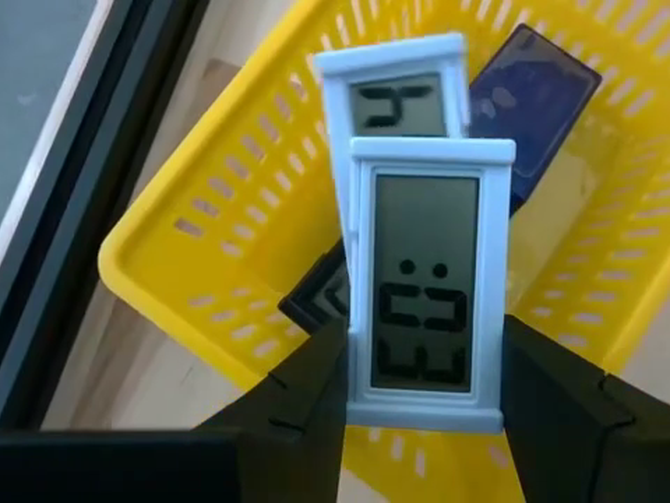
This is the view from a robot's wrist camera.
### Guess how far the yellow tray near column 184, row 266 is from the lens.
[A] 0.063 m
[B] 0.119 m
[B]

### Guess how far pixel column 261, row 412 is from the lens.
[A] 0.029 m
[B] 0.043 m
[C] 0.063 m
[C]

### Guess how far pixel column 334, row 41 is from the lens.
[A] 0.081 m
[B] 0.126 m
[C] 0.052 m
[B]

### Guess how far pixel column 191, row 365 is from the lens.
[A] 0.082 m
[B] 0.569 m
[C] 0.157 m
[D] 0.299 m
[C]

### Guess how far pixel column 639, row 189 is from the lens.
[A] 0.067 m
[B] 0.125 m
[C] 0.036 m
[B]

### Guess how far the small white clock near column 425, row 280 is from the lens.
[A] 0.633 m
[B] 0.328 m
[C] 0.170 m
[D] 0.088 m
[D]

